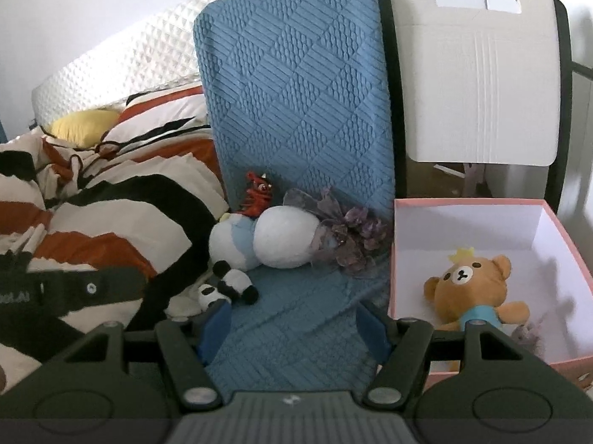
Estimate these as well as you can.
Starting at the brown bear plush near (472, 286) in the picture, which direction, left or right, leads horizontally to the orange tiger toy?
Left
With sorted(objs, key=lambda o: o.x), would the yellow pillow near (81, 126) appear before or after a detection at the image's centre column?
Before
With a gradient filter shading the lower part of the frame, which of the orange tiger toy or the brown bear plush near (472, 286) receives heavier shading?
The brown bear plush
